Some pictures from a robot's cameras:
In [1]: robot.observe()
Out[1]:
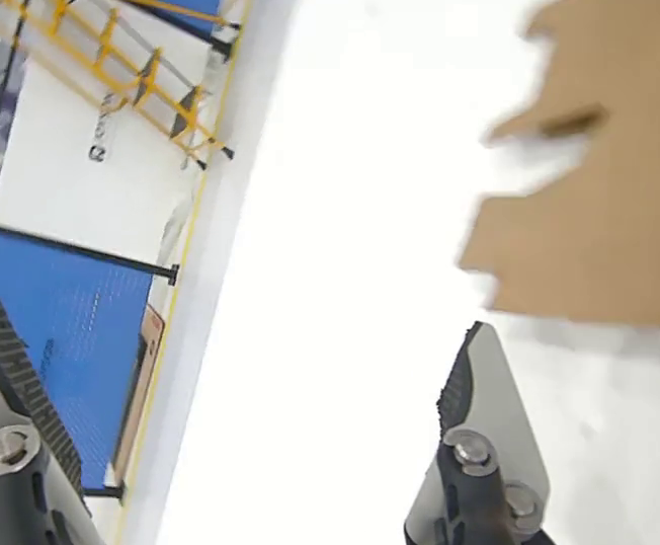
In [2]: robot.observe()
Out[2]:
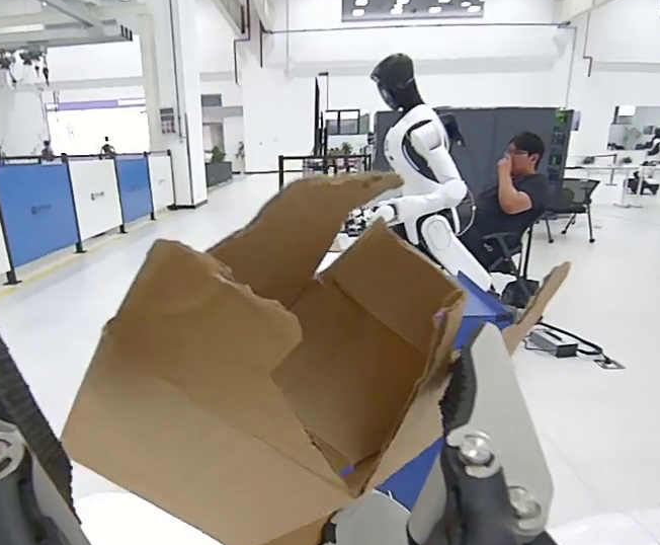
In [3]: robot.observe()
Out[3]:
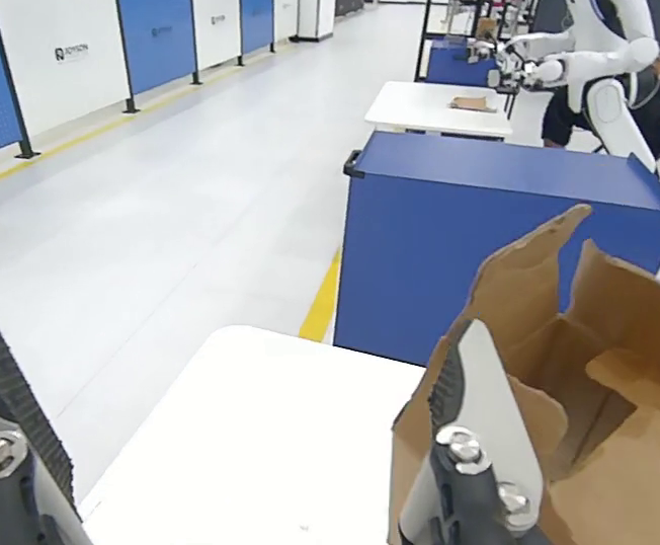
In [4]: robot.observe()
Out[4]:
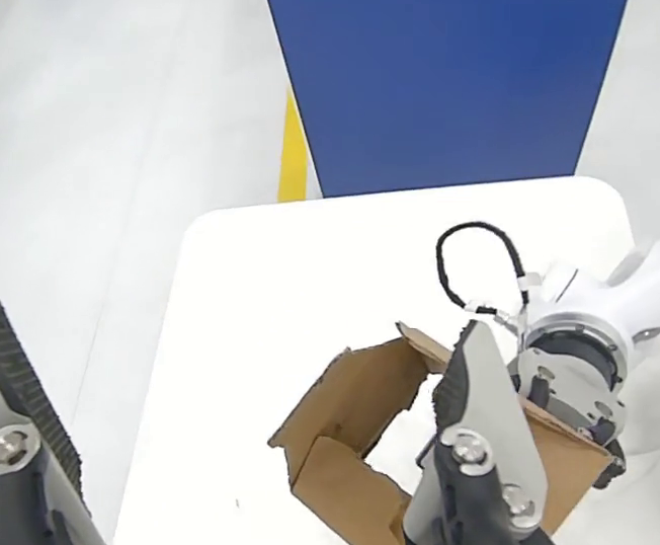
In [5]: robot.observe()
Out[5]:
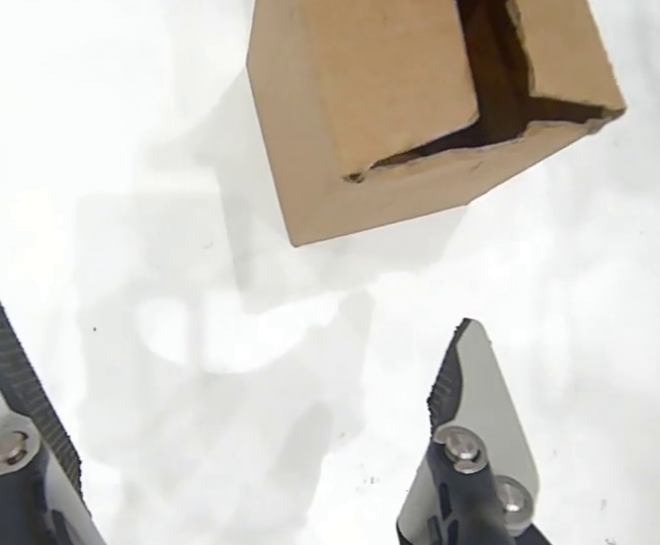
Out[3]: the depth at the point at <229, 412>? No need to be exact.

around 602 millimetres

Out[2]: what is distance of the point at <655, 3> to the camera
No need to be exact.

around 7228 millimetres

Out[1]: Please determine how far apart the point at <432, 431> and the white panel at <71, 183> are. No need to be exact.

around 2703 millimetres

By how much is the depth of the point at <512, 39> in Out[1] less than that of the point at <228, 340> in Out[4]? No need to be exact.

365 millimetres

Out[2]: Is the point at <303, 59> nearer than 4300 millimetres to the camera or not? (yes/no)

no

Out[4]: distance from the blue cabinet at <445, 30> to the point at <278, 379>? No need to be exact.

around 745 millimetres

